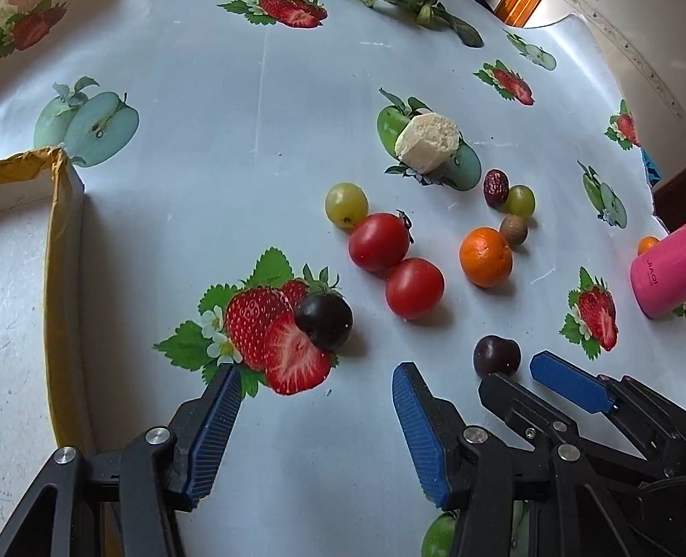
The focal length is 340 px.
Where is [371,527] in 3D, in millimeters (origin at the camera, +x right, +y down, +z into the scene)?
(16, 121, 131)

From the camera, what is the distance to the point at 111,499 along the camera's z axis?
0.186ft

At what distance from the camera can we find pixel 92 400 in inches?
4.68

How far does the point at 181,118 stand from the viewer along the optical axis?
17.9 centimetres

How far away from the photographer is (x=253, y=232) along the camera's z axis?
6.84 inches

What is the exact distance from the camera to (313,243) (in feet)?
0.596

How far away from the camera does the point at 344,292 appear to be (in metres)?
0.177

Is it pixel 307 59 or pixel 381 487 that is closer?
pixel 381 487

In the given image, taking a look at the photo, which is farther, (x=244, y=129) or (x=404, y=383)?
(x=244, y=129)

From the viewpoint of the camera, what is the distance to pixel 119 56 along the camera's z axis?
0.168 metres

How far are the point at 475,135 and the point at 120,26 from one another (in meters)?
0.315

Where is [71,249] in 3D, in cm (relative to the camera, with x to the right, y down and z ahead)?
(-13.2, -1.5, 12.4)

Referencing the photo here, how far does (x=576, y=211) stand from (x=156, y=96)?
0.367m

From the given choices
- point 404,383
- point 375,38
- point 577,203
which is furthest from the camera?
point 577,203

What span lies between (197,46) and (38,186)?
150 millimetres

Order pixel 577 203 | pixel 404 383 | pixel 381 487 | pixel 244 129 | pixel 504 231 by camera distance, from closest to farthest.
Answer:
pixel 404 383
pixel 381 487
pixel 244 129
pixel 504 231
pixel 577 203

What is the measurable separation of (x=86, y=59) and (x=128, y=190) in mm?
140

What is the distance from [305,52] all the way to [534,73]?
1.108 feet

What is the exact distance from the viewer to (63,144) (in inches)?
5.99

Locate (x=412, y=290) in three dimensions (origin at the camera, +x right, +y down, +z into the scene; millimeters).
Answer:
(34, 6, 163)

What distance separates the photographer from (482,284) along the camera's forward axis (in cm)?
19.2

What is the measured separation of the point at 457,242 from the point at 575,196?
0.185m

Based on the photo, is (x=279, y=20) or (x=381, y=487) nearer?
(x=381, y=487)
